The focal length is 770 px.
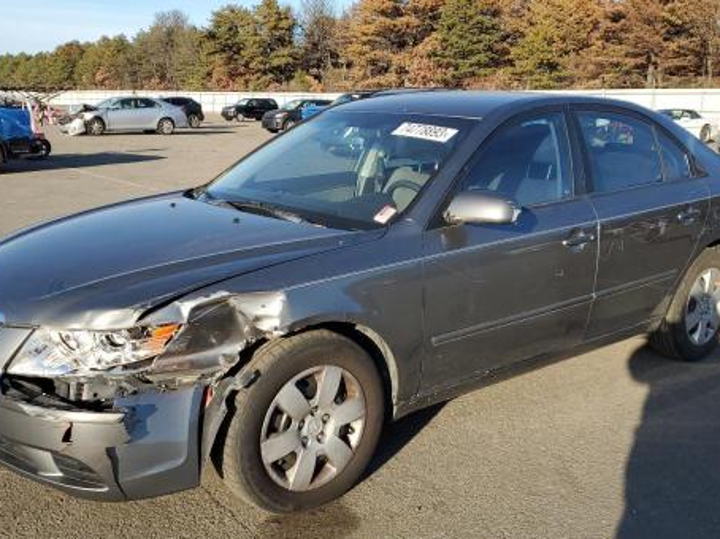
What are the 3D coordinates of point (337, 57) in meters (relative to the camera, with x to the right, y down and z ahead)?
(-2.31, -21.32, 78.02)

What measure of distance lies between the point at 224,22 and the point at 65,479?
74955 millimetres

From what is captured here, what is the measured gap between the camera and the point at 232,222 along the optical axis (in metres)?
3.51

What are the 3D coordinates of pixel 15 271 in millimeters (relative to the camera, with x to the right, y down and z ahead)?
(-1378, 10, 3081)

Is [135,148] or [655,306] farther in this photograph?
[135,148]

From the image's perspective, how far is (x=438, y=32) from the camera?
57.9m

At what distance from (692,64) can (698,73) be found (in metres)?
0.86

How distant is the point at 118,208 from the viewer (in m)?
4.07

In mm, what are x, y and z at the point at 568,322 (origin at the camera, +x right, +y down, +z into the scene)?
(1080, 276, 3997)

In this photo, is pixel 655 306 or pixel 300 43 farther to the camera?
pixel 300 43

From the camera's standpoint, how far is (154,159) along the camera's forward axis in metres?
20.2

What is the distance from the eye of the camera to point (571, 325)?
403 cm

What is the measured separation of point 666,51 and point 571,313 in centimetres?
5060

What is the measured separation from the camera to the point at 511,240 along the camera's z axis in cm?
364

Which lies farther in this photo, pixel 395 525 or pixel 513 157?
pixel 513 157

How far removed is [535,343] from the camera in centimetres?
386

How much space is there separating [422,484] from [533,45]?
54.0m

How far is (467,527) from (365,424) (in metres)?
0.57

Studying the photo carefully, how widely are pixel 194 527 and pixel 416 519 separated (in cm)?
87

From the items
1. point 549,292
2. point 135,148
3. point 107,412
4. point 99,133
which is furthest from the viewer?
point 99,133

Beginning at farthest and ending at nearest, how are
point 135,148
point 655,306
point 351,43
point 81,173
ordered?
point 351,43
point 135,148
point 81,173
point 655,306

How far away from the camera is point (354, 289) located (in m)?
3.07

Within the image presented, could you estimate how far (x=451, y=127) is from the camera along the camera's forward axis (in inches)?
150
